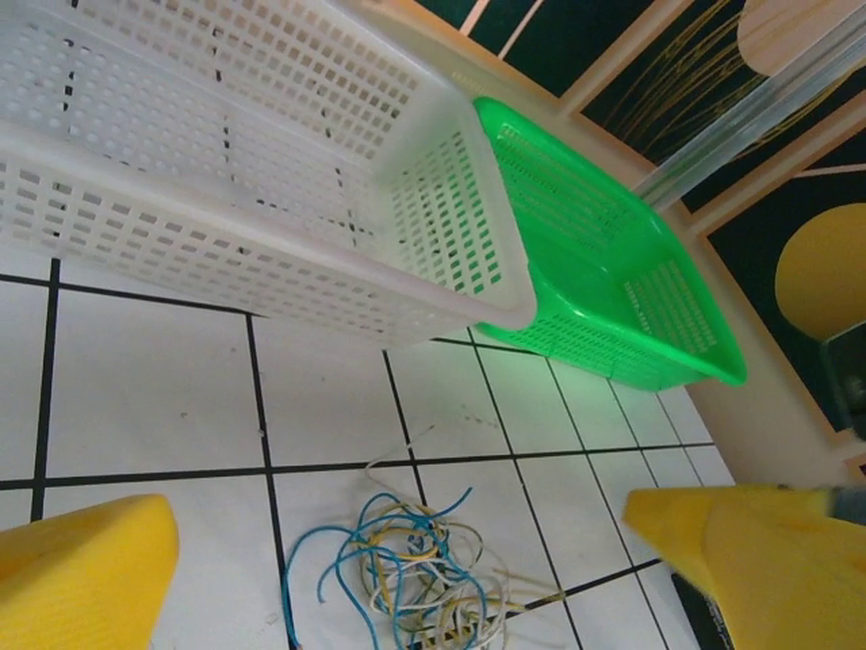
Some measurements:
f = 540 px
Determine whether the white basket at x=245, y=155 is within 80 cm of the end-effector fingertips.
Yes

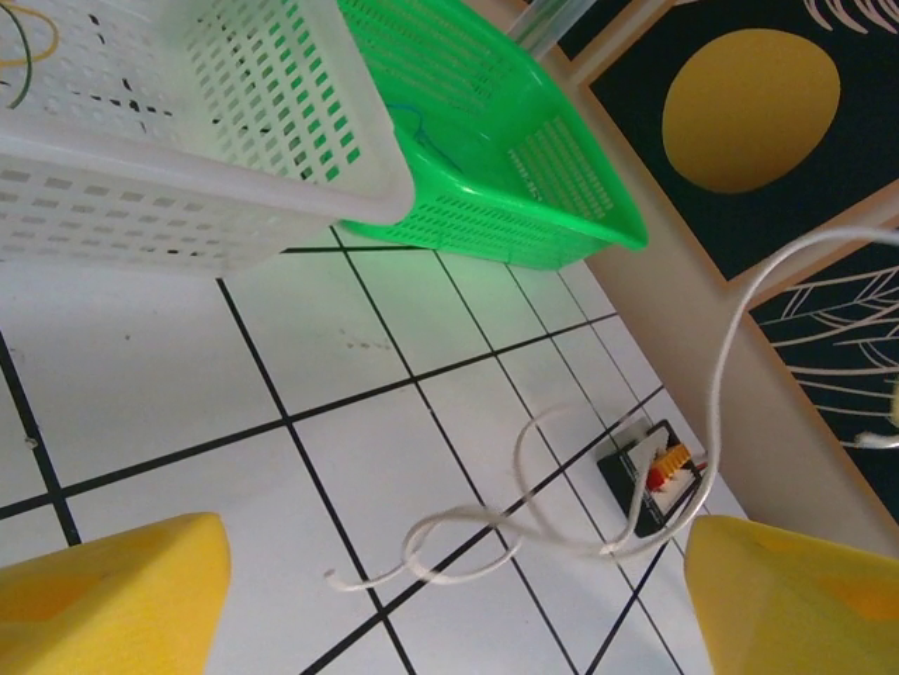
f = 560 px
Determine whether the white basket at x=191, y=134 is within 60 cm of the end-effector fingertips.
Yes

